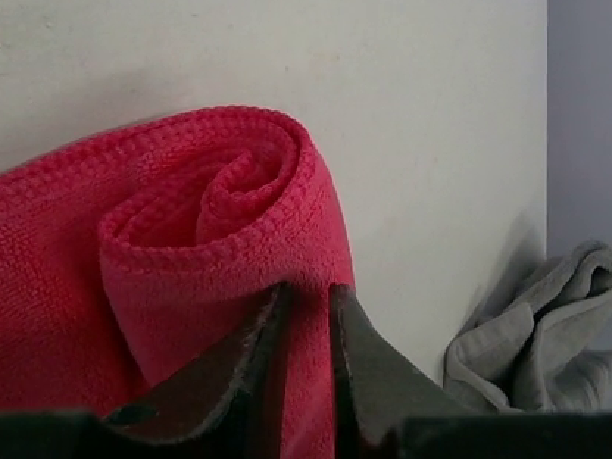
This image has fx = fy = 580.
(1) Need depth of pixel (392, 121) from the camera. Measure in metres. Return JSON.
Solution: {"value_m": 0.29}
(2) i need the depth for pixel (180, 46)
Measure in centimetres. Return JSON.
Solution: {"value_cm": 18}
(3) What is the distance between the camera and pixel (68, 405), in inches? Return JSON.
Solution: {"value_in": 6}
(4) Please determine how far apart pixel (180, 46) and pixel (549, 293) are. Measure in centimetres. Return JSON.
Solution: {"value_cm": 36}
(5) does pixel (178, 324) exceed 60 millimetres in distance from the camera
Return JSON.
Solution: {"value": true}
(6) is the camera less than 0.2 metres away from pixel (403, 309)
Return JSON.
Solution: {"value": false}
